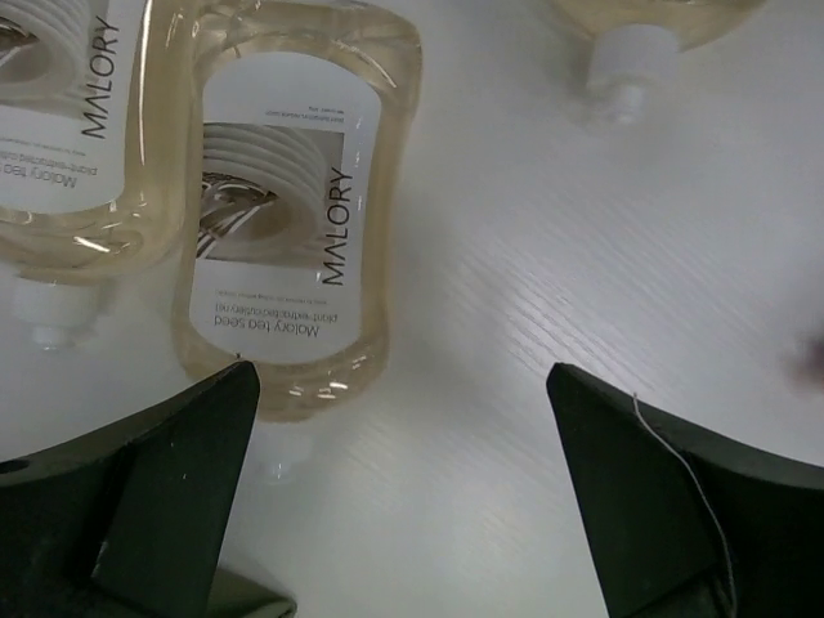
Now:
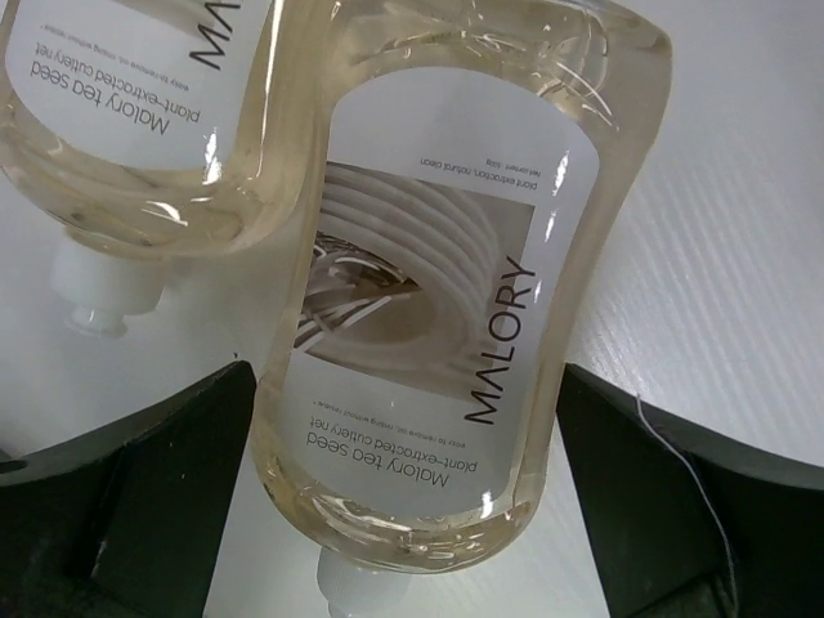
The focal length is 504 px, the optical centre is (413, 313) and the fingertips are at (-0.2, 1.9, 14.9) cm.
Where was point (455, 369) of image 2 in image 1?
[310, 249]
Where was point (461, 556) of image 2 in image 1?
[340, 396]
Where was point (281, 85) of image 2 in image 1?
[150, 141]
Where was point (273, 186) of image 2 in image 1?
[159, 211]
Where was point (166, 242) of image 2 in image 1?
[90, 261]
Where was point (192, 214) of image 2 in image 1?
[105, 238]
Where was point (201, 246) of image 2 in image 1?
[120, 261]
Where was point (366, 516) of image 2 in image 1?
[265, 370]
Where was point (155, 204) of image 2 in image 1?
[77, 237]
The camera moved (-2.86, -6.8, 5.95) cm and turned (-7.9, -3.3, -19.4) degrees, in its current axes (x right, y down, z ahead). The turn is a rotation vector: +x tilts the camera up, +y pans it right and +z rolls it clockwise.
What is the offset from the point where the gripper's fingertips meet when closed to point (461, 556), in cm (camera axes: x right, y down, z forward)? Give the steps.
In image 1: (340, 396)
Lens distortion: small
Corrected for the turn = (340, 396) rotated by (7.9, 3.3, 19.4) degrees = (358, 303)
Shift in y = 303 - 556 = -253 px
Pixels from centre = 303 - 313 = -10 px
Depth = (focal length * move down - pixels from centre * move ahead) / shift = (504 * (-6.8) - (-10) * 5.95) / (-253) = (-3427.2 - (-59.5)) / (-253) = -3367.7 / (-253) = 13.3 cm
Right of the camera = (x - centre x) * depth / focal length = (461 - 413) * 13.3 / 504 = 1.3 cm
Down from the camera = (y - centre y) * depth / focal length = (556 - 313) * 13.3 / 504 = 6.4 cm
From the fingertips = (right, down, depth) - fingertips = (1.3, 6.4, 13.3) - (-0.2, 1.9, 14.9) = (1.5, 4.5, -1.6) cm
Between the fingers? maybe
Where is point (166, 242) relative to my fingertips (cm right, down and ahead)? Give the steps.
In image 1: (90, 261)
Lens distortion: small
Corrected for the turn = (90, 261) rotated by (7.9, 3.3, 19.4) degrees = (165, 92)
Shift in y = 92 - 242 = -150 px
Pixels from centre = 92 - 313 = -221 px
Depth = (focal length * move down - pixels from centre * move ahead) / shift = (504 * (-6.8) - (-221) * 5.95) / (-150) = (-3427.2 - (-1314.95)) / (-150) = -2112.25 / (-150) = 14.1 cm
Right of the camera = (x - centre x) * depth / focal length = (166 - 413) * 14.1 / 504 = -6.9 cm
Down from the camera = (y - centre y) * depth / focal length = (242 - 313) * 14.1 / 504 = -2.0 cm
From the fingertips = (right, down, depth) - fingertips = (-6.9, -2.0, 14.1) - (-0.2, 1.9, 14.9) = (-6.7, -3.9, -0.8) cm
Between the fingers? no
